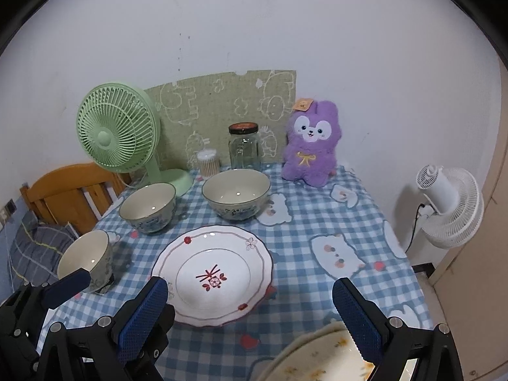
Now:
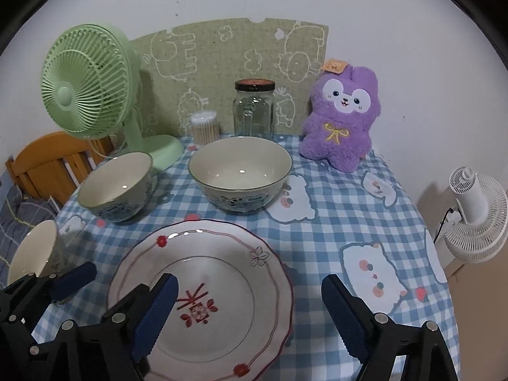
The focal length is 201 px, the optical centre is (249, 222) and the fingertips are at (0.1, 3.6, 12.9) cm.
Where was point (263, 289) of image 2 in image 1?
[254, 263]
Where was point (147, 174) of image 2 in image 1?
[173, 197]
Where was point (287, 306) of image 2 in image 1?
[269, 269]
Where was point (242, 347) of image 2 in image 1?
[243, 296]
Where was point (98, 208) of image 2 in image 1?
[140, 220]
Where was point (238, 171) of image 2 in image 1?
[235, 194]
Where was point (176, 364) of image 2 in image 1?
[200, 310]
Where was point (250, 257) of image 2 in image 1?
[245, 245]
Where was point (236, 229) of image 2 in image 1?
[236, 229]
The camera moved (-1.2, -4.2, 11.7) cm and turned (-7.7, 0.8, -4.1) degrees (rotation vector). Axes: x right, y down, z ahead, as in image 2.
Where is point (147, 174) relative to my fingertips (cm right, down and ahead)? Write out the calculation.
Match in image 1: (173, 197)
Lens distortion: too large to triangulate
Estimated depth ≈ 22.6 cm
Right of the camera ≈ -13.0 cm
Down from the camera ≈ -6.0 cm
From the fingertips = (right, down, depth) − fingertips = (-13.0, -6.0, 22.6) − (0.1, 3.6, 12.9) = (-13.1, -9.6, 9.7) cm
Between the fingers? no
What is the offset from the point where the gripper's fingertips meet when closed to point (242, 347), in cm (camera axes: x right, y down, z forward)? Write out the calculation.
Match in image 1: (243, 296)
Lens distortion: too large to triangulate
Estimated depth ≈ 14.7 cm
Right of the camera ≈ -0.6 cm
Down from the camera ≈ 10.6 cm
From the fingertips = (right, down, depth) − fingertips = (-0.6, 10.6, 14.7) − (0.1, 3.6, 12.9) = (-0.7, 7.0, 1.8) cm
Between the fingers? no
